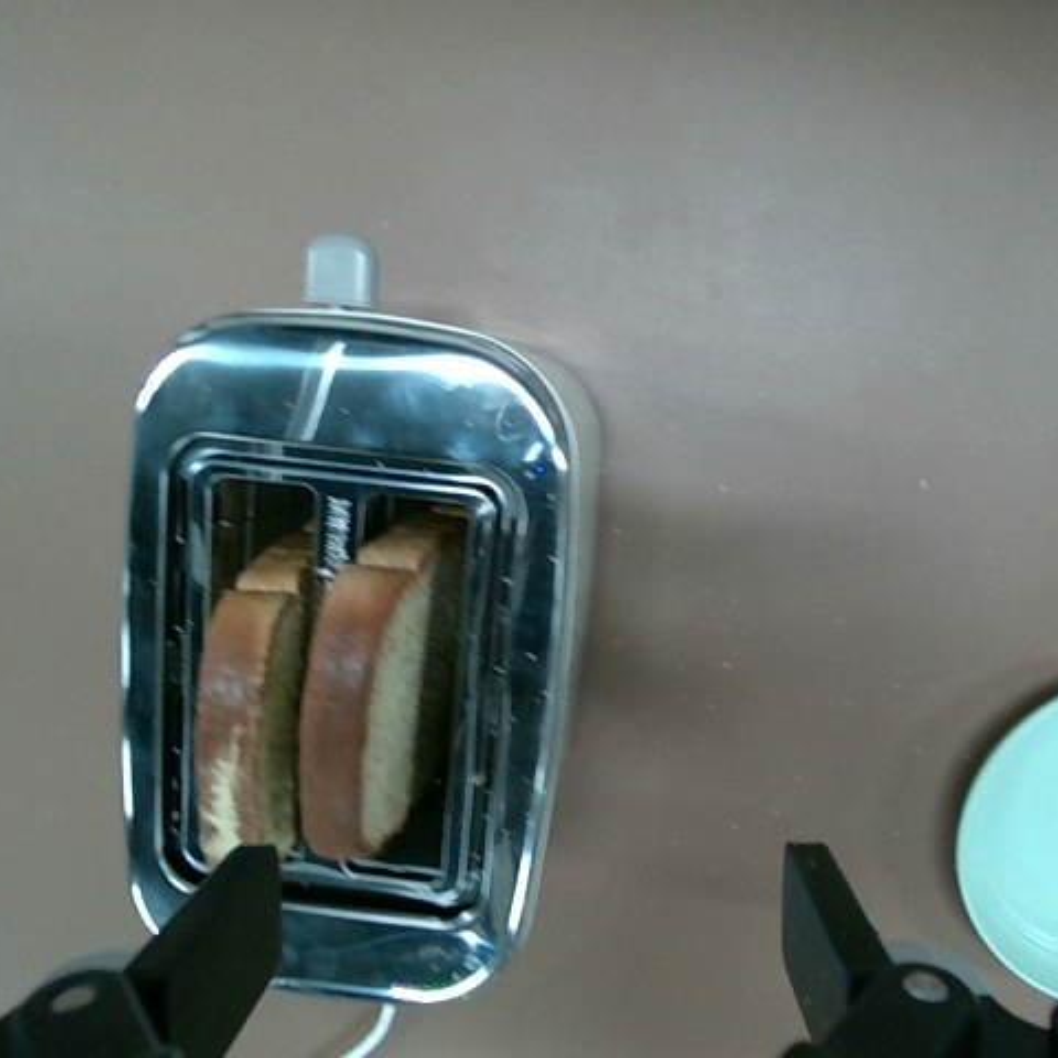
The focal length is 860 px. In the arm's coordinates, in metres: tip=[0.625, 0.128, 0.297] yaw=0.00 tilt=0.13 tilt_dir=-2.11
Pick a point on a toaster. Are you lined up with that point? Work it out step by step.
Toaster: at (333, 417)
Where the gripper would land: (608, 540)
Offset right in the picture ≈ -0.079 m
Offset up in the picture ≈ 0.079 m
Picture right, in the arm's axes = (cos(yaw), sin(yaw)) = (cos(0.00), sin(0.00)) = (1.000, 0.000)
Picture up, in the arm's axes = (-sin(yaw), cos(yaw)) = (0.000, 1.000)
Move = offset right × picture right + offset up × picture up = -0.079 × (1.000, 0.000) + 0.079 × (0.000, 1.000) = (-0.079, 0.079) m
New position = tip + move = (0.625, 0.128) + (-0.079, 0.079) = (0.546, 0.207) m
Length of the move = √((-0.079)² + 0.079²) = 0.112 m
Lined up (within 0.02 m)? 0.112 ≥ 0.02, so no
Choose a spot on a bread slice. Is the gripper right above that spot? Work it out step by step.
Bread slice: at (378, 684)
Where the gripper would land: (608, 540)
Offset right in the picture ≈ -0.060 m
Offset up in the picture ≈ 0.001 m
Picture right, in the arm's axes = (cos(yaw), sin(yaw)) = (cos(0.00), sin(0.00)) = (1.000, 0.000)
Picture up, in the arm's axes = (-sin(yaw), cos(yaw)) = (0.000, 1.000)
Move = offset right × picture right + offset up × picture up = -0.060 × (1.000, 0.000) + 0.001 × (0.000, 1.000) = (-0.060, 0.001) m
New position = tip + move = (0.625, 0.128) + (-0.060, 0.001) = (0.565, 0.129) m
Length of the move = √((-0.060)² + 0.001²) = 0.060 m
Lined up (within 0.02 m)? 0.060 ≥ 0.02, so no
